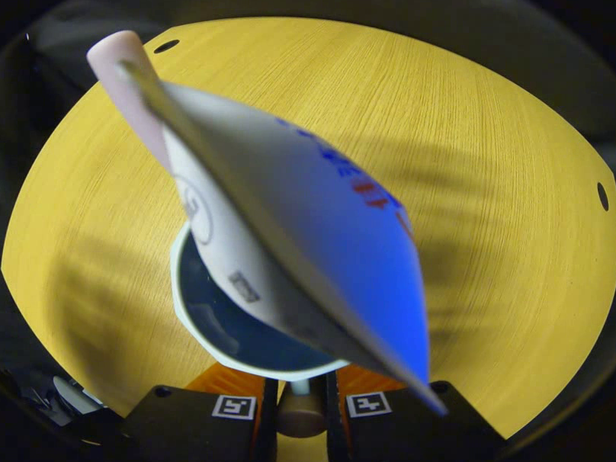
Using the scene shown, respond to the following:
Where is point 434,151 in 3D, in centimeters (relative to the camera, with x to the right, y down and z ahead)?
(12.2, -8.6, 20.2)

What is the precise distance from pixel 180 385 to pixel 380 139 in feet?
1.04

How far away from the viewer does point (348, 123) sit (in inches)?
8.19

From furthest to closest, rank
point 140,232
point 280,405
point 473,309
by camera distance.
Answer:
point 140,232 → point 473,309 → point 280,405

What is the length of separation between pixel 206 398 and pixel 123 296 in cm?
18.2

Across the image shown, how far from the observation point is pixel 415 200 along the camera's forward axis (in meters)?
0.19

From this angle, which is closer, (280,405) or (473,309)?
(280,405)

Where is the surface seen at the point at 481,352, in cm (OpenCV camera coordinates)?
(16.3, 12.7, 15.7)

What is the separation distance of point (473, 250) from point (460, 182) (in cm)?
7.2

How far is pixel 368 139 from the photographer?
204 millimetres

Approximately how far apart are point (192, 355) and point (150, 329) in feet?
0.16

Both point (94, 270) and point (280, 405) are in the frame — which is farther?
point (94, 270)

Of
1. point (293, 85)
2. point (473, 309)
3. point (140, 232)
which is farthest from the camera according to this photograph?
point (293, 85)

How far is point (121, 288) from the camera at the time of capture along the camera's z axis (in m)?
0.18

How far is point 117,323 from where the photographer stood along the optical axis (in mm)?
172

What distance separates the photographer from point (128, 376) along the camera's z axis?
0.520 feet

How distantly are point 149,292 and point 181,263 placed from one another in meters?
0.15

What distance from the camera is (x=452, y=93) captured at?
222 mm

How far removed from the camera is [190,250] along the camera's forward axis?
8.2 centimetres

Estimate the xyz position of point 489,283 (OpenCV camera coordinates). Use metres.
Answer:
(0.165, 0.054, 0.172)

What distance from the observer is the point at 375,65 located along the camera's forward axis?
231mm

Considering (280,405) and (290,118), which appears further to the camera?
(290,118)

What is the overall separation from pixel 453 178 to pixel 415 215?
63mm
